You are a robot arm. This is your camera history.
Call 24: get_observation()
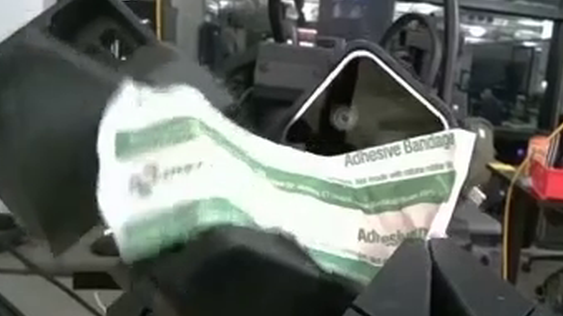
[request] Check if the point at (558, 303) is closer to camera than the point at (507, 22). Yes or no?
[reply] Yes.
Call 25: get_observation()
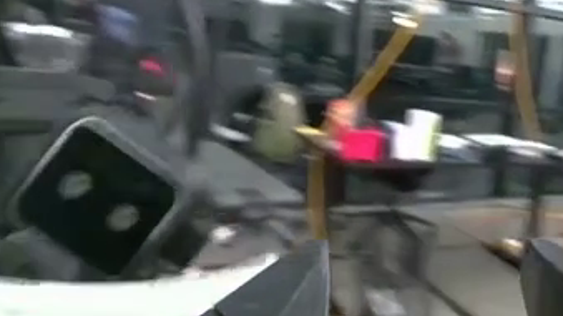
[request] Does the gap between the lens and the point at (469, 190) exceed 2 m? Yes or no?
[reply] Yes.
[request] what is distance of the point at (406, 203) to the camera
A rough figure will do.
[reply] 3.9 m.
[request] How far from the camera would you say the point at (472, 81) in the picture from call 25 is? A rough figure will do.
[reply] 3.9 m.
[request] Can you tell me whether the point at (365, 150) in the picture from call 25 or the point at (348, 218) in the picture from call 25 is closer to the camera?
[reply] The point at (365, 150) in the picture from call 25.
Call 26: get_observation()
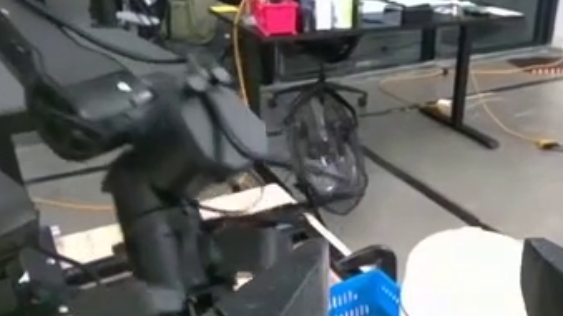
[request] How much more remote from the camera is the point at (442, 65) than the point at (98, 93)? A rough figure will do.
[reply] 3.9 m.
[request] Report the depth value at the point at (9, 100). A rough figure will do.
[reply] 0.9 m.
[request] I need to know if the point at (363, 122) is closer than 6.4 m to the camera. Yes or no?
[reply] Yes.
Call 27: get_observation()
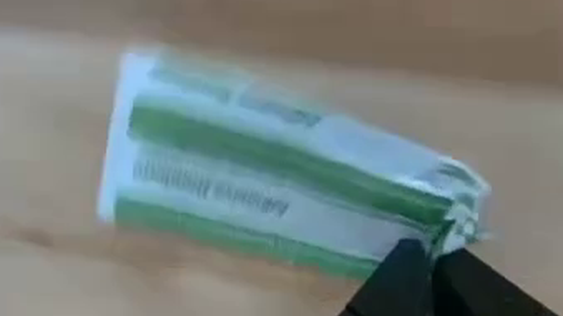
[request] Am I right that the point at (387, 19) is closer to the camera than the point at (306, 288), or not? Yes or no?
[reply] Yes.
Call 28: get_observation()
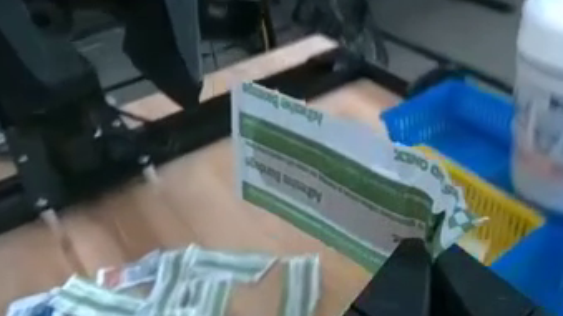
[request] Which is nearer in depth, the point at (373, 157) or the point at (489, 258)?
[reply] The point at (373, 157).
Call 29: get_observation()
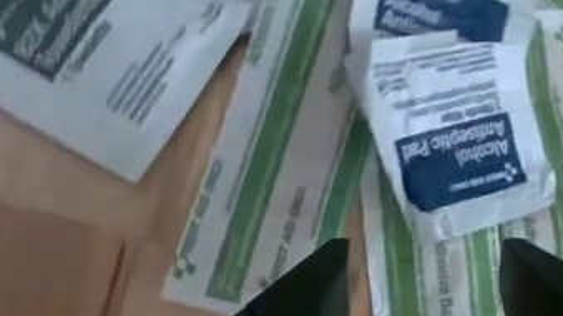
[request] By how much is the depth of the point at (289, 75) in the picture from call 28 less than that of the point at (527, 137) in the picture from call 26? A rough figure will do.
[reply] 2.4 m.
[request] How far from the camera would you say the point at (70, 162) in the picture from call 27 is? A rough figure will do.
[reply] 0.1 m.
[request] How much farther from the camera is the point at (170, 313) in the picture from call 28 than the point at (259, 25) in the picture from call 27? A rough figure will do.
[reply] 0.4 m.
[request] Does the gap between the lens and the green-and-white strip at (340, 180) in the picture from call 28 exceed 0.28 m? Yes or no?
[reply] No.
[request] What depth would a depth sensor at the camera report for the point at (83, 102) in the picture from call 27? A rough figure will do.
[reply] 0.1 m.
